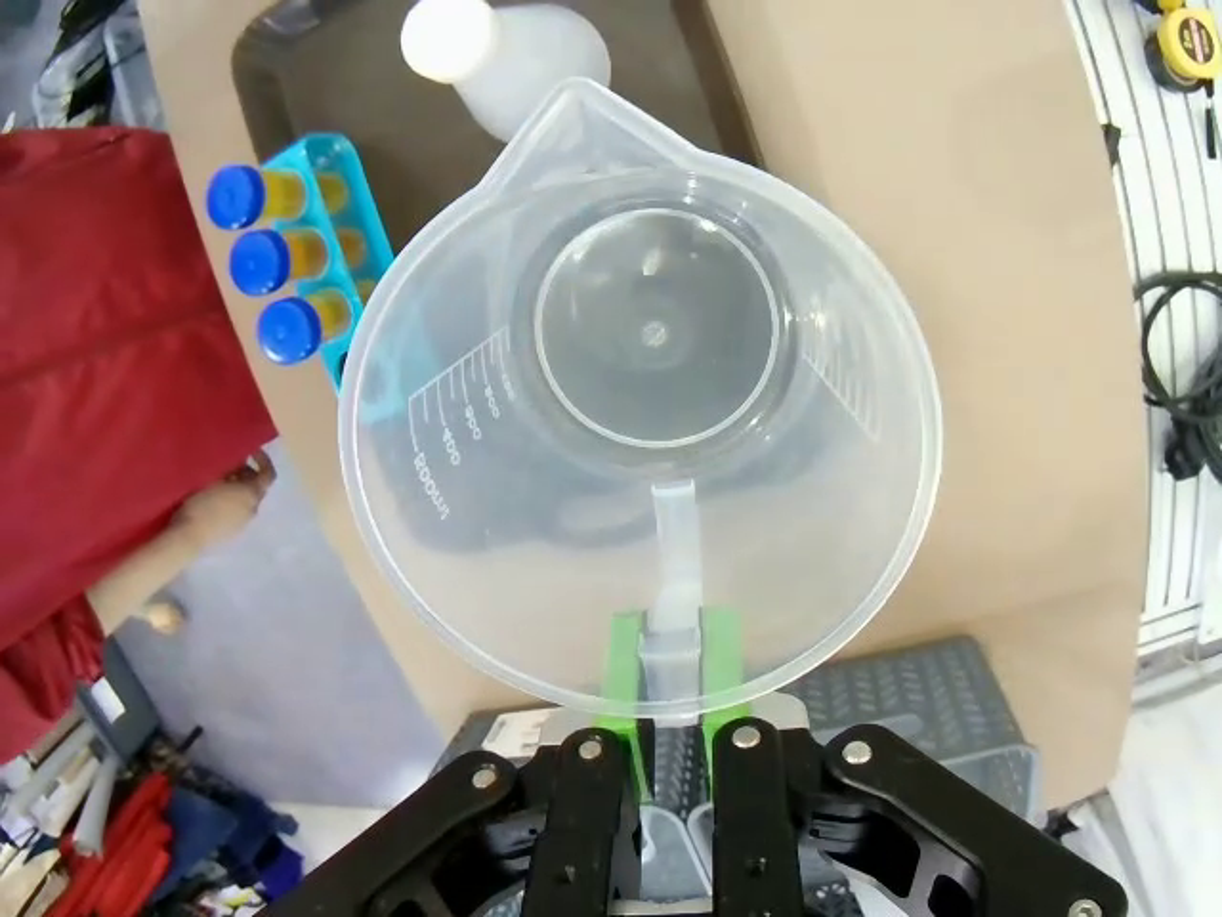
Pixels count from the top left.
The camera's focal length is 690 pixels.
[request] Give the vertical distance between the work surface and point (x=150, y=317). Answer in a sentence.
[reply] Its height is 23 mm.
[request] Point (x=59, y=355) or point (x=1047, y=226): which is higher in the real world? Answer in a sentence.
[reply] It's point (x=59, y=355).
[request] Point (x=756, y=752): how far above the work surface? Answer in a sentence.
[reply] It's 329 mm up.
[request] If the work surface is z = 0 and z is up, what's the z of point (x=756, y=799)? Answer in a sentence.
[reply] Its height is 340 mm.
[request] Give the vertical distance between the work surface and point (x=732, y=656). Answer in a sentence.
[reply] It's 302 mm up.
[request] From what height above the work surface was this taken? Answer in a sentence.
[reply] It's 405 mm up.
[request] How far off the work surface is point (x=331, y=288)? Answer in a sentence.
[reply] Its height is 65 mm.
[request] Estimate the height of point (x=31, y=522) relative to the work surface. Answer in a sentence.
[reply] It's 173 mm up.
